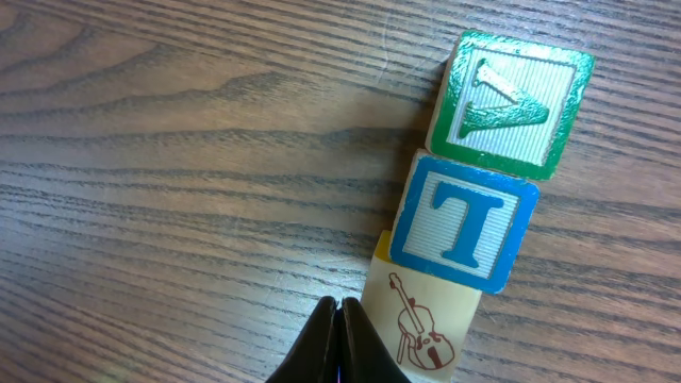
Q: Is the spot at pixel (561, 342) in front of the green block @ (511, 101), as seen from the camera? Reply YES or NO.
A: NO.
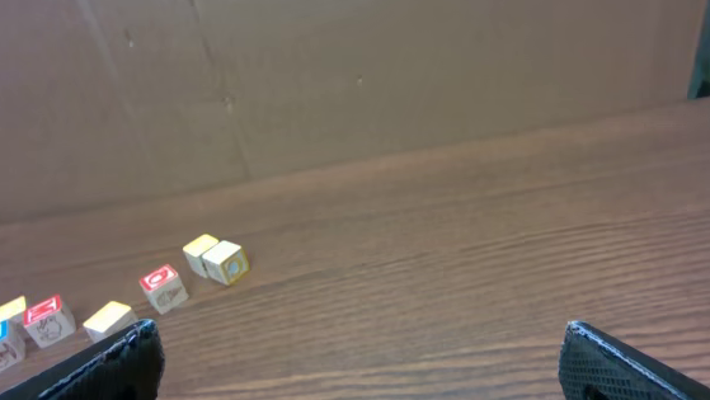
Q: Is the red block @ (163, 286) in front of the brown cardboard wall @ (362, 67), as seen from the camera? Reply YES or NO.
A: YES.
